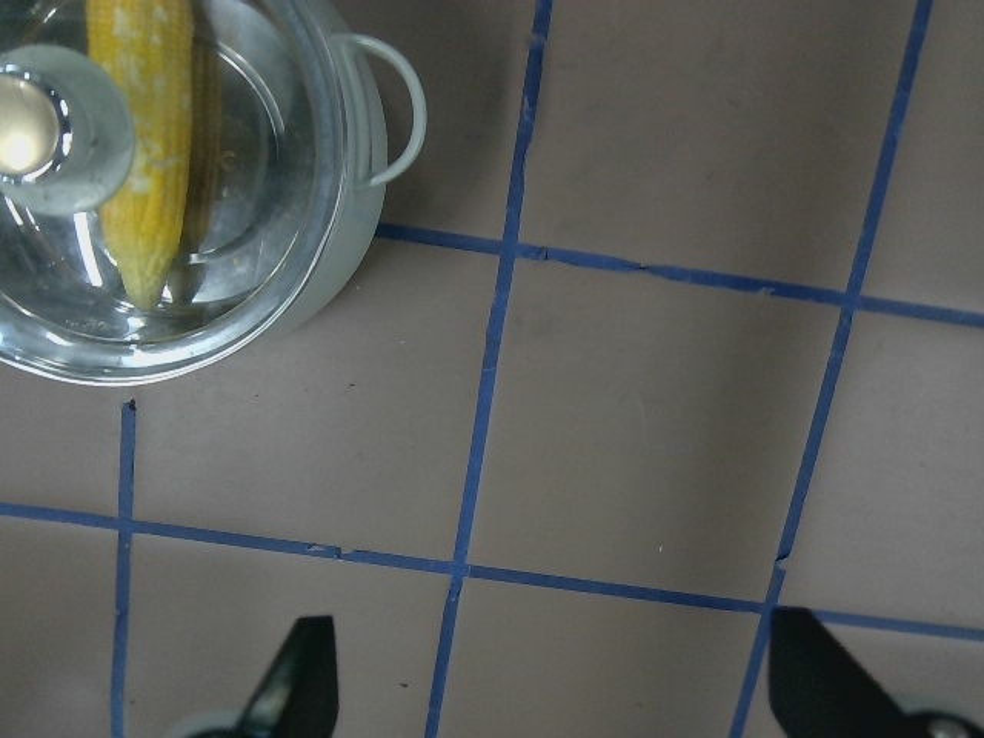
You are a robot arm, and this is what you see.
Operator: How far left or right should I steer the arm to line up with the corn at (139, 37)?
a. 192 millimetres left
b. 192 millimetres right
Robot: a
Operator: Question for the scene: gripper goes 300 millimetres ahead in its facing direction — is the corn at (139, 37) still beyond it?
a. No
b. Yes
Robot: a
